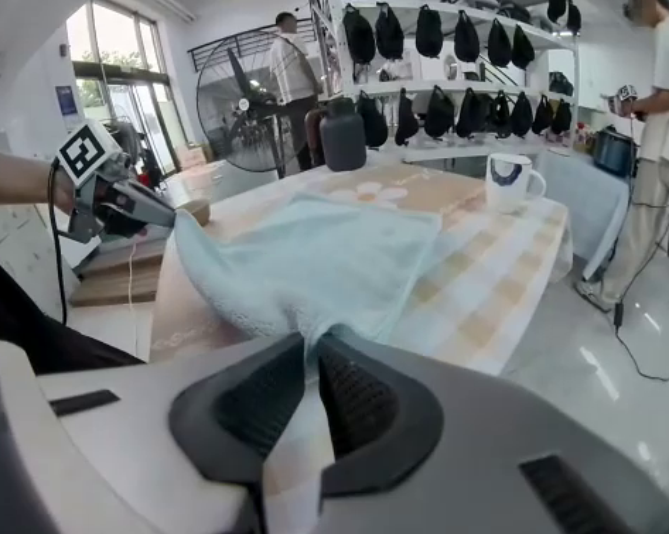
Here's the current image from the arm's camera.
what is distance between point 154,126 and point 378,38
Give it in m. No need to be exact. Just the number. 5.3
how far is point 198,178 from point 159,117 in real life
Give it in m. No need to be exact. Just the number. 2.4
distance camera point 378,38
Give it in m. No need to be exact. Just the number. 0.6
